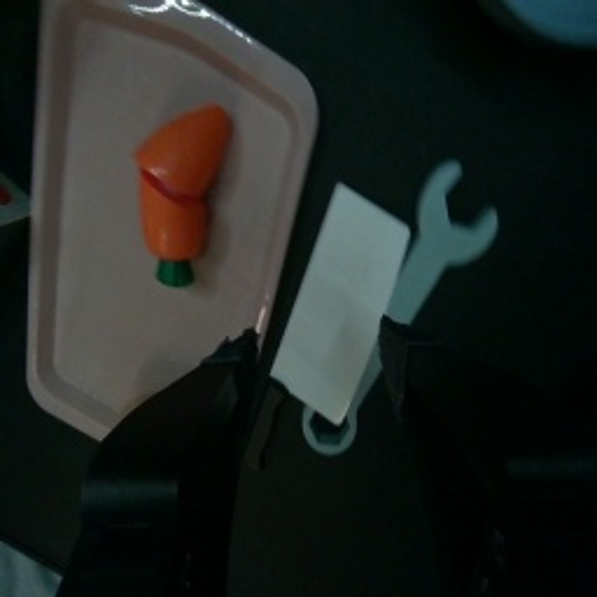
* **nearer item, the surface at (551,367) vs the surface at (308,535):** The surface at (551,367).
* **the surface at (483,290) vs the surface at (304,26) nearer camera:** The surface at (304,26).
* **Euclidean distance the surface at (336,152) to the surface at (551,367):** 164 millimetres.
